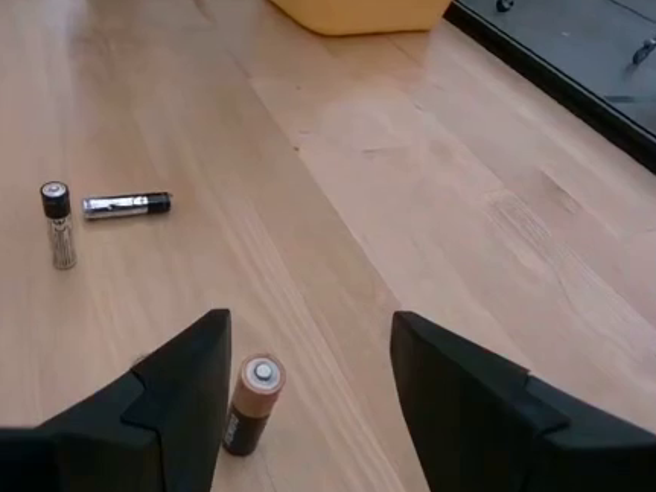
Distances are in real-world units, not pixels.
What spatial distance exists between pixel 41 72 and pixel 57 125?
2.47 inches

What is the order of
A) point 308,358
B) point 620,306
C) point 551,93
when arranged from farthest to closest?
point 551,93 > point 620,306 > point 308,358

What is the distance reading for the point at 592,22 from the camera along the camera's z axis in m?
3.987

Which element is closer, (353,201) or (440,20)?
(353,201)

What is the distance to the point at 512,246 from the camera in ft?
1.024

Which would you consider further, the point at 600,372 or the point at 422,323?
the point at 600,372

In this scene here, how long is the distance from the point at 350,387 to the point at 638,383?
15.0 centimetres

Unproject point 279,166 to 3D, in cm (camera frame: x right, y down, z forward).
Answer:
(-3.1, -4.9, 30.4)

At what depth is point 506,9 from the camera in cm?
365.4

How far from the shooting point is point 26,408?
163mm

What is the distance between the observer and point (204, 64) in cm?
37.0

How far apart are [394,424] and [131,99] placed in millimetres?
254

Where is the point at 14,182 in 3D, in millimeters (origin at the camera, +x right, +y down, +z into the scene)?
(-161, -33, 235)

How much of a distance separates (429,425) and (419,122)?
1.093 ft

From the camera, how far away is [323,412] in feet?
0.650

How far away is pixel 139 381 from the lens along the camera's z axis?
0.067m

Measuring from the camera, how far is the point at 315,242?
266mm
